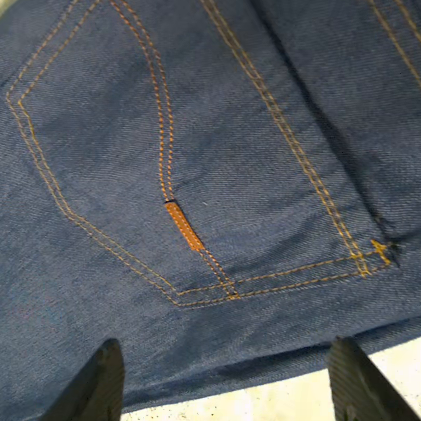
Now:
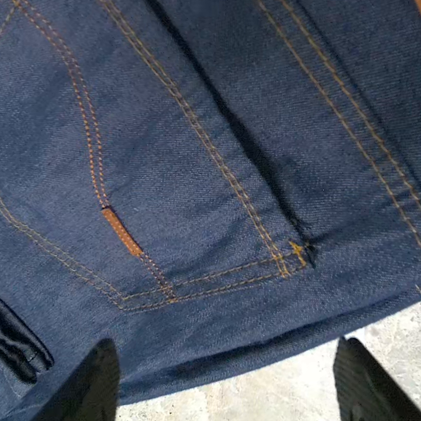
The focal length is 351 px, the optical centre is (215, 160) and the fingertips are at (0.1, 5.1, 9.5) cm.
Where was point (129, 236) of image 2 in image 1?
[191, 231]
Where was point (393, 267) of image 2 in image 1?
out of view
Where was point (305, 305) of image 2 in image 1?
[383, 306]
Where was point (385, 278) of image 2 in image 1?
out of view
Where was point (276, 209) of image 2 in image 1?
[360, 207]
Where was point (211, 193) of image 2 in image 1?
[287, 188]
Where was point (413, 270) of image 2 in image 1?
out of view
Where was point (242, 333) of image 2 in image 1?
[311, 333]
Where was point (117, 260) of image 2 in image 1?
[175, 255]
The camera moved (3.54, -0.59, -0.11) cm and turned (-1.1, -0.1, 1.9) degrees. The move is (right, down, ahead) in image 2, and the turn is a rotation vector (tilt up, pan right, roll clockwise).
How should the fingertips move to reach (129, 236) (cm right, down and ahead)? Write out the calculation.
Same point in image 1: (191, 231)
Lens distortion: small
Without the rotation = (191, 231) rotated by (1.1, 0.1, -1.9) degrees = (194, 225)
Parallax in x = 194 - 129 = 65 px
Pixels from centre = 194 - 215 = -21 px
Depth = (focal length · move right - pixels from centre · move ahead) / parallax = (351 · 3.54 - (-21) · (-0.11)) / 65 = (1242.54 - 2.31) / 65 = 1240.23 / 65 = 19.1 cm
Right of the camera ≈ -4.7 cm
Down from the camera ≈ 3.9 cm
From the fingertips = (right, down, depth) - fingertips = (-4.7, 3.9, 19.1) - (0.1, 5.1, 9.5) = (-4.8, -1.2, 9.6) cm
If I closed now, would that point be between the fingertips? no
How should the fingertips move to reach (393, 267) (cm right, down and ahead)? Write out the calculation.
Same point in image 1: out of view, so can't triangulate
Depth by eye ≈ 13.9 cm
Right of the camera ≈ 7.0 cm
Down from the camera ≈ 3.9 cm
From the fingertips = (right, down, depth) - fingertips = (7.0, 3.9, 13.9) - (0.1, 5.1, 9.5) = (6.9, -1.2, 4.4) cm
If I closed now, would that point be between the fingertips? no
